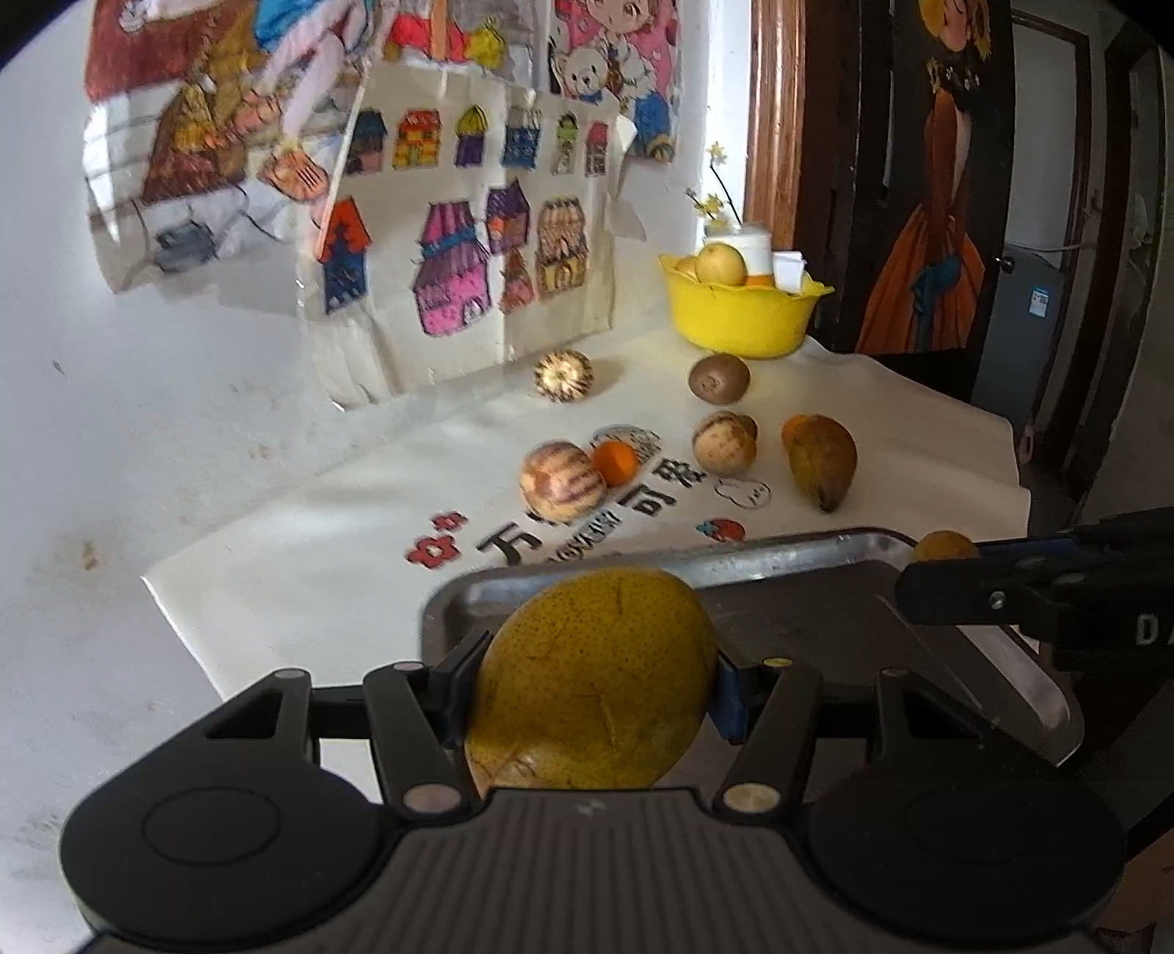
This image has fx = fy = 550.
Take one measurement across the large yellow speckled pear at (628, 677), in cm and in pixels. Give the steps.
Physical span ≈ 5.3 cm
Opposite edges: (473, 684), (716, 674)
Span in the image = sqrt((716 - 473)^2 + (684 - 674)^2) = 243 px
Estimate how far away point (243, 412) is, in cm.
31.0
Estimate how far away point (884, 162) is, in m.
0.736
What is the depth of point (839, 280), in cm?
83.7
